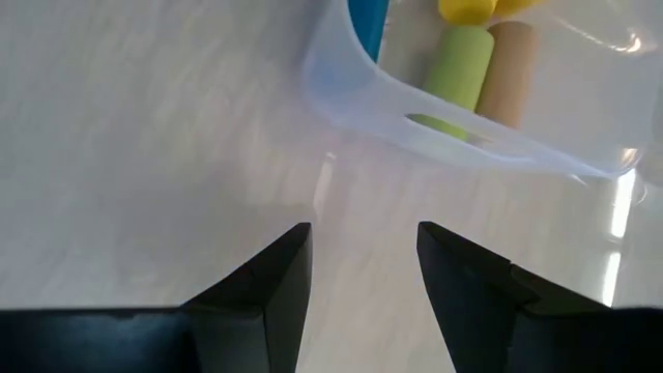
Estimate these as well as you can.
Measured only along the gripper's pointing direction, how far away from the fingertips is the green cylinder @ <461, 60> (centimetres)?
8.5 cm
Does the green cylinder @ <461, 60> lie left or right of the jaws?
right
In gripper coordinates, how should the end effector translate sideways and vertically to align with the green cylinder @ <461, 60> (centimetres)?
5.6 cm right, then 5.6 cm up
